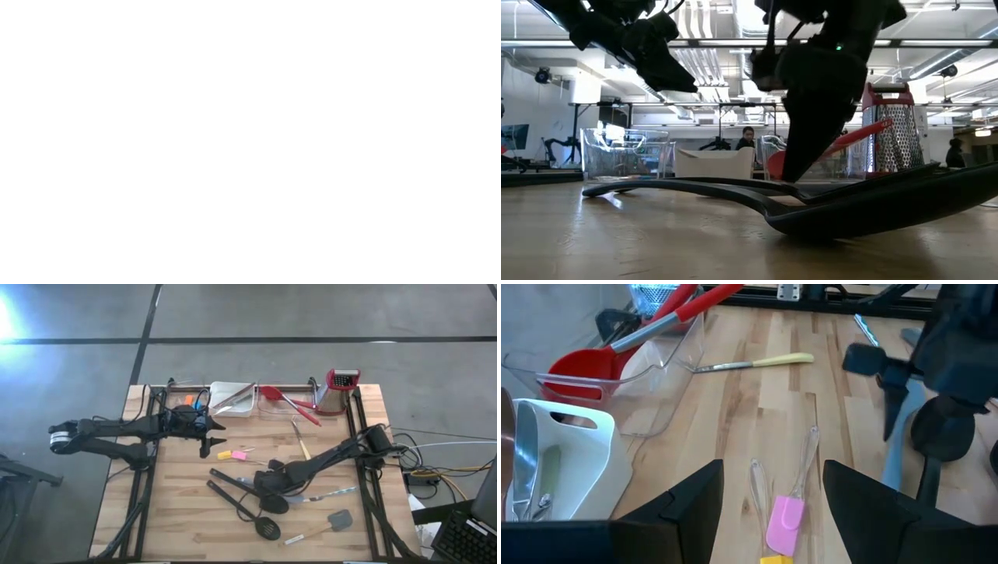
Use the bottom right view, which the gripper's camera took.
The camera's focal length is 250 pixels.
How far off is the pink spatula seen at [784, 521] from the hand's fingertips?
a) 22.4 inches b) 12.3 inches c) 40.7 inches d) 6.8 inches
d) 6.8 inches
